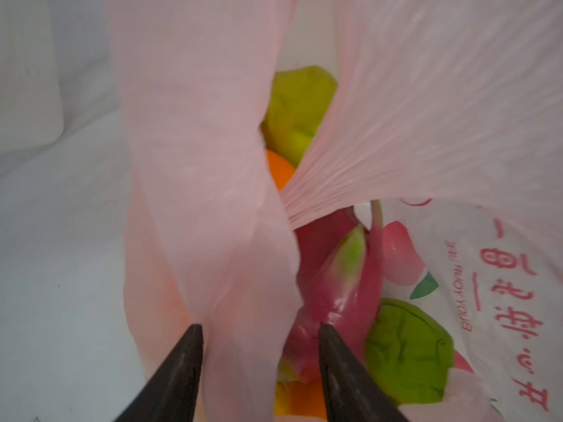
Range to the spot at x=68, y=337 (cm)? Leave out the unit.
17.3
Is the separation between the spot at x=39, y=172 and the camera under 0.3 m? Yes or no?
Yes
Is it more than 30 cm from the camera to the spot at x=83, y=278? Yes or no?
No
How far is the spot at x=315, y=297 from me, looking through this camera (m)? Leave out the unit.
0.129
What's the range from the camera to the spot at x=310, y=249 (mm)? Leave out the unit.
137
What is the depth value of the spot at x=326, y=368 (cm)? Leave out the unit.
8.5
